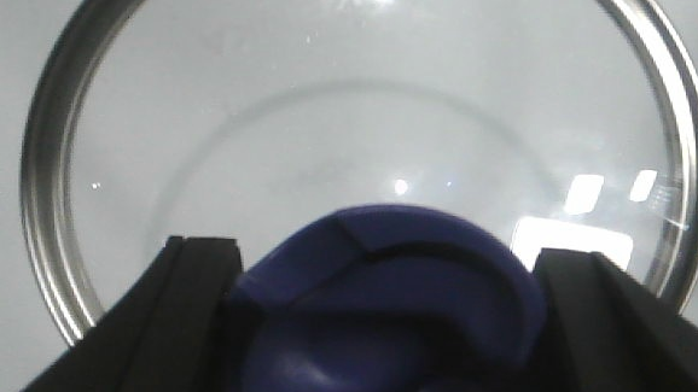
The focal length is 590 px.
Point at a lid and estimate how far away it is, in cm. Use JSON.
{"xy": [536, 115], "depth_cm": 22.4}
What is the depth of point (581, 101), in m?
0.22
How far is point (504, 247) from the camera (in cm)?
9.3
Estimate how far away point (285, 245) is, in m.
0.09
